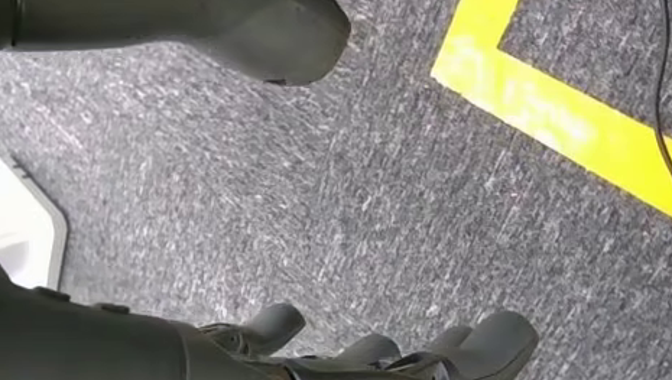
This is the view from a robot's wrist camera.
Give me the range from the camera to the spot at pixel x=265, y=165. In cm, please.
I'd estimate 59.2 centimetres.
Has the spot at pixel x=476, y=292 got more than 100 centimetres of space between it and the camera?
No.
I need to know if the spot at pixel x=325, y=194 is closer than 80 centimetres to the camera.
Yes.
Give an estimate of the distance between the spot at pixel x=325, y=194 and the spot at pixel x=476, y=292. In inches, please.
About 6.1 inches.
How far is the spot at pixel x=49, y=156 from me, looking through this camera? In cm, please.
It's 79.6 centimetres away.
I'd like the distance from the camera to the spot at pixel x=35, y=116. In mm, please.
Depth: 805 millimetres.
